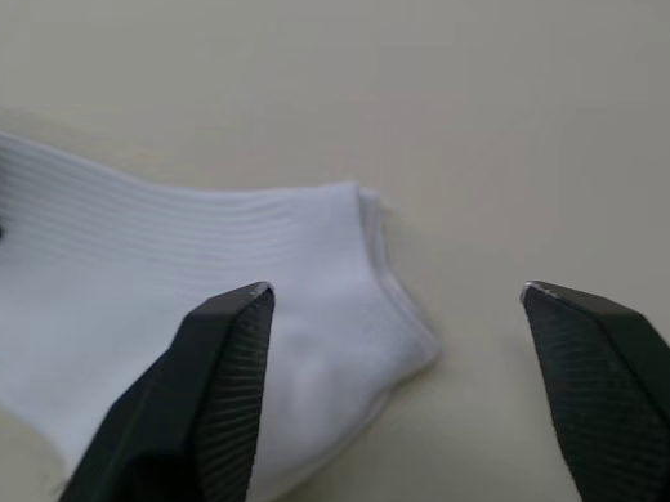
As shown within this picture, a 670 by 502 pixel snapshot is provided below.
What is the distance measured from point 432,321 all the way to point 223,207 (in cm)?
8.0

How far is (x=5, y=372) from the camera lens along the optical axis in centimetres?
15.0

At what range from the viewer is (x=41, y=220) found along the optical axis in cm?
18.3

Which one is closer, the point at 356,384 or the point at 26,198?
the point at 356,384

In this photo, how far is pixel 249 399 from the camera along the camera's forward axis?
80 mm

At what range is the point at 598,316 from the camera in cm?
7.4

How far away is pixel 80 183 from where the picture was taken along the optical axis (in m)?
0.186

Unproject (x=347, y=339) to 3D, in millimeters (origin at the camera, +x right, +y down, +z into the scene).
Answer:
(3, 23, 131)

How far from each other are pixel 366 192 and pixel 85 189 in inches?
4.02

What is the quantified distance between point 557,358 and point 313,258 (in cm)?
7.6

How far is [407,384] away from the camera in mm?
125

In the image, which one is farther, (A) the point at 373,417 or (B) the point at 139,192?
(B) the point at 139,192

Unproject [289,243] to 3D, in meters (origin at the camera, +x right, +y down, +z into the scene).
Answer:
(-0.014, -0.002, 0.151)

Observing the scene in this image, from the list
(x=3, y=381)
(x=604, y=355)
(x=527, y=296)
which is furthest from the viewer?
(x=3, y=381)

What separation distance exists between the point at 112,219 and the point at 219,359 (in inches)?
5.21

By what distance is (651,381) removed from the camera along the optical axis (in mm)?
61

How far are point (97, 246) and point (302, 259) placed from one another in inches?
3.17

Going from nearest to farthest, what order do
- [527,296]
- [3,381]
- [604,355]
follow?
[604,355] → [527,296] → [3,381]

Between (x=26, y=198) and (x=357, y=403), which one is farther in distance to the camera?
(x=26, y=198)

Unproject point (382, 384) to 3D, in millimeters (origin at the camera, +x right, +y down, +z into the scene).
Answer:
(12, 33, 125)

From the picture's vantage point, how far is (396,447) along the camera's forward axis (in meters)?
0.115

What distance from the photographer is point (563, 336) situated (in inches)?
3.30
